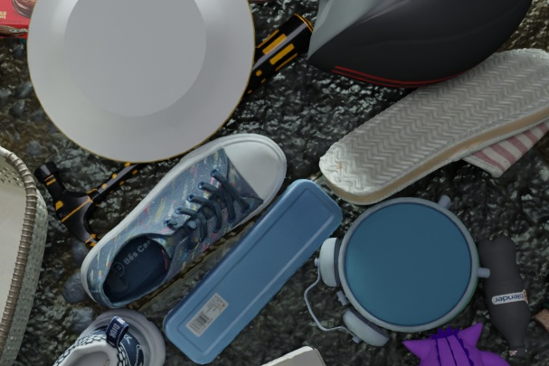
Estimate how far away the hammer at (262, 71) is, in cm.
83.7
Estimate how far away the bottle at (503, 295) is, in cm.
76.6
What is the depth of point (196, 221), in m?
0.747
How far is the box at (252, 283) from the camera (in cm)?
81.2
